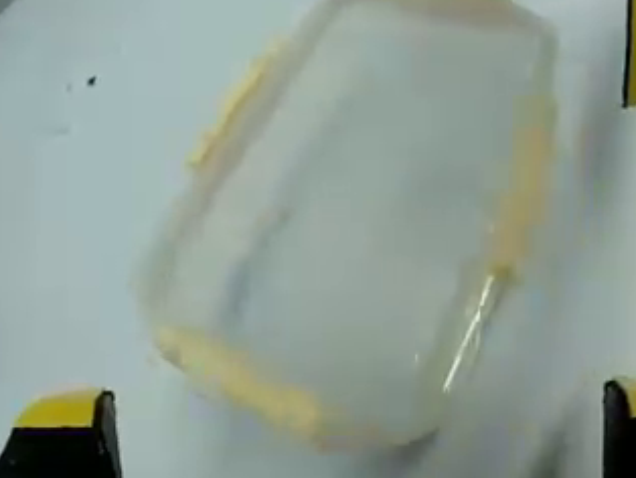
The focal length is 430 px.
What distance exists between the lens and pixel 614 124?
0.610 ft

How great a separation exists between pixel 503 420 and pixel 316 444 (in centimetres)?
7.8

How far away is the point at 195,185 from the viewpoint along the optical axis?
0.25m

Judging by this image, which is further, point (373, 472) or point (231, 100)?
point (231, 100)

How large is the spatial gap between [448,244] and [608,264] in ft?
0.25

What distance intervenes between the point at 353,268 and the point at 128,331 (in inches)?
5.07

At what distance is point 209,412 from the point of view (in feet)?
0.62

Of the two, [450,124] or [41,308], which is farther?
[41,308]

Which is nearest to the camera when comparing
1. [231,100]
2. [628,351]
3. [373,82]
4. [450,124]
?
[628,351]

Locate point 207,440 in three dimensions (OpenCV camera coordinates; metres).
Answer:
(-0.053, 0.095, 0.183)

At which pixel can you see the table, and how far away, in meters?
[7, 213], 0.299 meters

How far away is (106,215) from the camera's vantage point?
10.16 inches

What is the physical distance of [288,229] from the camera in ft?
0.71

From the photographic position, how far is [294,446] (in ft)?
0.56

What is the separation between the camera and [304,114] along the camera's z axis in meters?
0.24

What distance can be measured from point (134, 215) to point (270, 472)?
0.550ft

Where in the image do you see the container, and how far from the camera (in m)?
(361, 213), 0.208 m

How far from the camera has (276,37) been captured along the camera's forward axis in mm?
283

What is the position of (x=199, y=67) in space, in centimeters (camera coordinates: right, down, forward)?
(-9.0, -12.4, 29.3)
